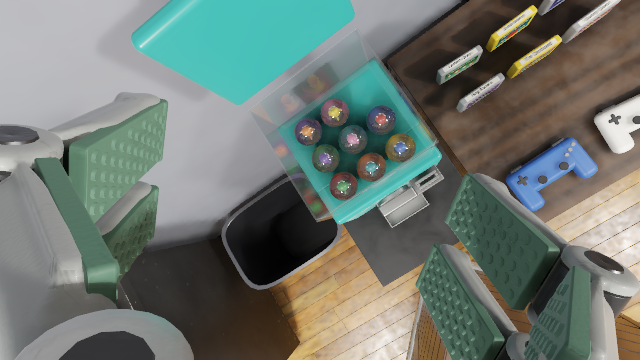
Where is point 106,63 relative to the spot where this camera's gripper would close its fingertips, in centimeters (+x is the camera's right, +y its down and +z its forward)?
(-22.6, -13.6, 27.8)

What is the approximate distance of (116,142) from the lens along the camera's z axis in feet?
0.279

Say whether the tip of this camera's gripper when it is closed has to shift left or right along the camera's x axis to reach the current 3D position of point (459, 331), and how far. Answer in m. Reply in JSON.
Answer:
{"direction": "right", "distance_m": 0.047}

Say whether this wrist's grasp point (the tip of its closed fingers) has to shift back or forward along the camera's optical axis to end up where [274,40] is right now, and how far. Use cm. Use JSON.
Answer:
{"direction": "forward", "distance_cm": 28.0}

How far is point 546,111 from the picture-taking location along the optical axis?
0.746 meters

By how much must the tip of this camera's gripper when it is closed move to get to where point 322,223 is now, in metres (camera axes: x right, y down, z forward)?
(0.014, 0.170, 1.432)

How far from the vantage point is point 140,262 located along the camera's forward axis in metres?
1.043

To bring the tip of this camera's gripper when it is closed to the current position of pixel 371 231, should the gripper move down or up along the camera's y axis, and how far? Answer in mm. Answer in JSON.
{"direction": "down", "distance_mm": 99}

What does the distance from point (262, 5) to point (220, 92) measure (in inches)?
4.87

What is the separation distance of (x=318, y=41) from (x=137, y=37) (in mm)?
215

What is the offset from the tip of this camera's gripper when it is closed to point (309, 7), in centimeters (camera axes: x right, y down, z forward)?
(-0.7, -19.0, 26.4)

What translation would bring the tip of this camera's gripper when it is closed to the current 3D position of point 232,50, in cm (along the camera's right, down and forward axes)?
(-8.5, -14.3, 25.6)

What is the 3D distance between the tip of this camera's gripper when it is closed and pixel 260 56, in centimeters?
33.3

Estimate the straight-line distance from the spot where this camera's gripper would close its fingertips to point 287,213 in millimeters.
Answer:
1483

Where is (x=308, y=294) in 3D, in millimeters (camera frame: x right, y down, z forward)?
(-48, 476, 1566)

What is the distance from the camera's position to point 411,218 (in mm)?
781

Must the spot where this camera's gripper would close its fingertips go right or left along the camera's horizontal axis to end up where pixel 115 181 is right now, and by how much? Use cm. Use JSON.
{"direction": "left", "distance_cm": 4.5}

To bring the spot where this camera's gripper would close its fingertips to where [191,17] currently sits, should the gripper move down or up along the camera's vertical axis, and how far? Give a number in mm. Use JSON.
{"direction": "up", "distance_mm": 147}

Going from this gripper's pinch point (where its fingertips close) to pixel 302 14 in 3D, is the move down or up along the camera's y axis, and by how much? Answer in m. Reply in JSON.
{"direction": "up", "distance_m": 0.184}

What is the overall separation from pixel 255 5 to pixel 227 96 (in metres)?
0.135
